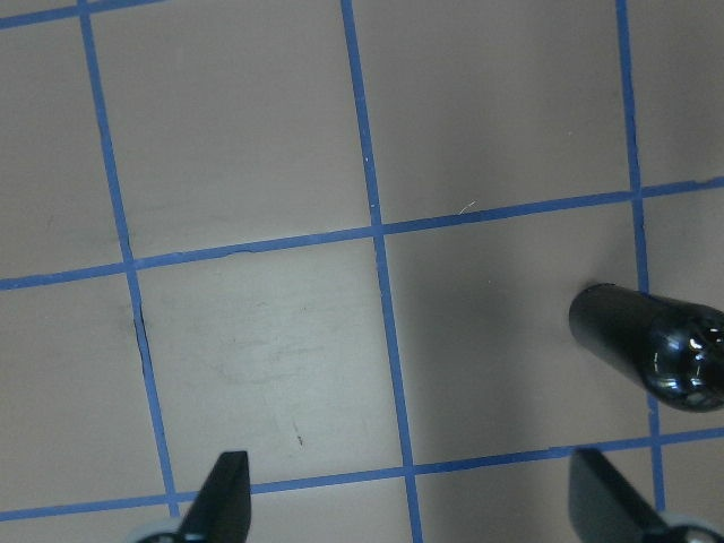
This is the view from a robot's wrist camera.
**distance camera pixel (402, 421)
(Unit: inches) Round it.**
20

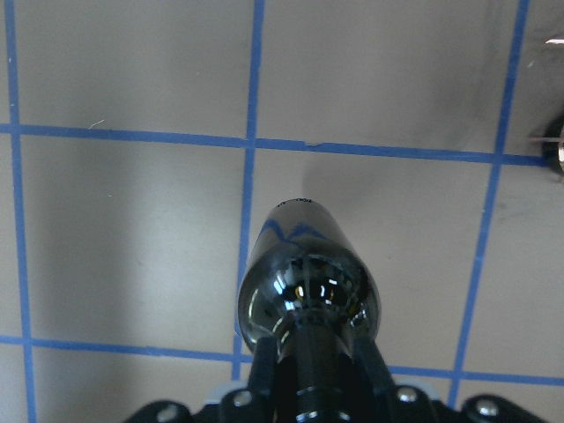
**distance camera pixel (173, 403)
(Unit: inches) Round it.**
4

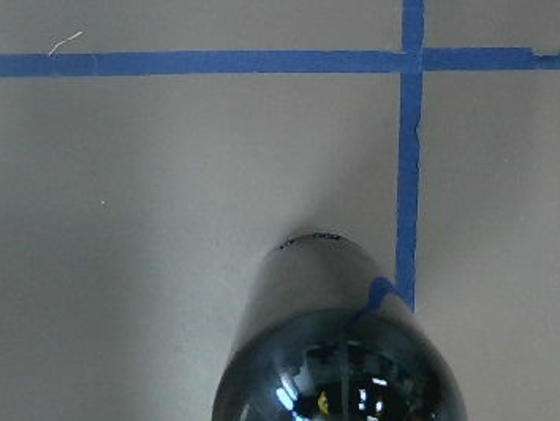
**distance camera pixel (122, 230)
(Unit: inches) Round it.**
14

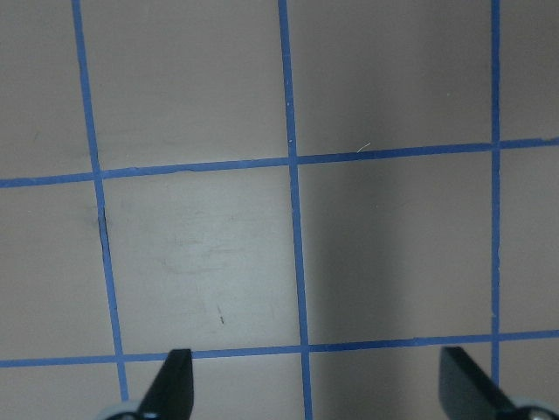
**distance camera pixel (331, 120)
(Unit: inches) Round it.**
19

